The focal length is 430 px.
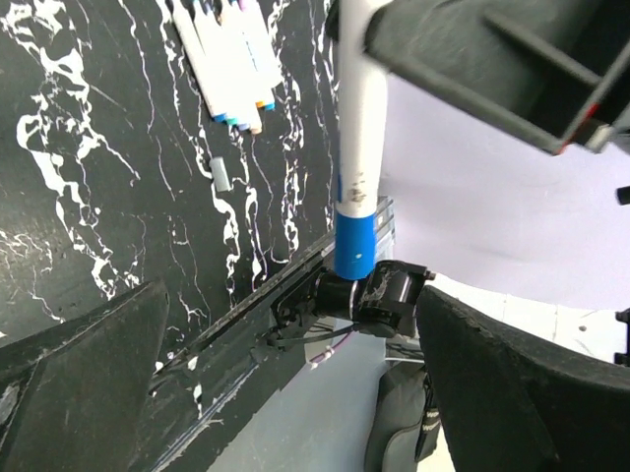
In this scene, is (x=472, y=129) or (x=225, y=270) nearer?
(x=225, y=270)

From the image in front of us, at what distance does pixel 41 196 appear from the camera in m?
0.258

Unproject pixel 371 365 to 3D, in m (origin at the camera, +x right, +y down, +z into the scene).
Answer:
(0.103, 0.239, 0.787)

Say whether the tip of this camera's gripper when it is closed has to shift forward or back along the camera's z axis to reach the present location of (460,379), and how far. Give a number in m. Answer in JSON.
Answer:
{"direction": "back", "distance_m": 0.039}

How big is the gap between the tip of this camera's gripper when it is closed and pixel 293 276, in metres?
0.380

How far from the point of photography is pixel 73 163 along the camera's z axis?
0.899ft

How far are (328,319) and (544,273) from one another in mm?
377

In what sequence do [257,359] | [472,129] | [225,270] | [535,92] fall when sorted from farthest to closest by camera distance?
[472,129] > [257,359] > [225,270] > [535,92]

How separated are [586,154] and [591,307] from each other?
0.251 metres

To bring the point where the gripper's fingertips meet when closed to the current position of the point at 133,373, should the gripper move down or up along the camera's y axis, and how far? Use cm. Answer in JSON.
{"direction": "down", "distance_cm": 1.8}

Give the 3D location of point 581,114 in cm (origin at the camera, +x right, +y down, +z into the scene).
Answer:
(8.7, -4.0, 14.2)

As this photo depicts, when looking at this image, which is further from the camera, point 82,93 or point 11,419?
point 82,93

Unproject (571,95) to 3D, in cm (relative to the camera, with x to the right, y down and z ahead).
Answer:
(8.4, -4.6, 14.3)

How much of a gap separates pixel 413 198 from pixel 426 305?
25.77 inches

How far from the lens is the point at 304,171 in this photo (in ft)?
1.747

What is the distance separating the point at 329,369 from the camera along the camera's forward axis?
634 mm

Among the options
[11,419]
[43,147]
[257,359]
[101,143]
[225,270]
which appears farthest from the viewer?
[257,359]

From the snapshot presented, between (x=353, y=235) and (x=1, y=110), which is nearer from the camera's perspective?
(x=353, y=235)

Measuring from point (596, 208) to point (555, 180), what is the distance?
0.069m

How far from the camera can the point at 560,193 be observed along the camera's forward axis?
65.3cm

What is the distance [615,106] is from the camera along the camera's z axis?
0.148 m

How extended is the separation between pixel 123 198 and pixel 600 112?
29.0cm

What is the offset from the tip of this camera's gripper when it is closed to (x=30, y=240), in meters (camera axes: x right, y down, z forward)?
(-0.168, -0.018, 0.105)

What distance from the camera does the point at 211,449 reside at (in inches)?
16.29

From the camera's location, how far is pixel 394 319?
0.476m

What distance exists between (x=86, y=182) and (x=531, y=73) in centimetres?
26.8

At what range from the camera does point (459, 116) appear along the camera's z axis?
2.212ft
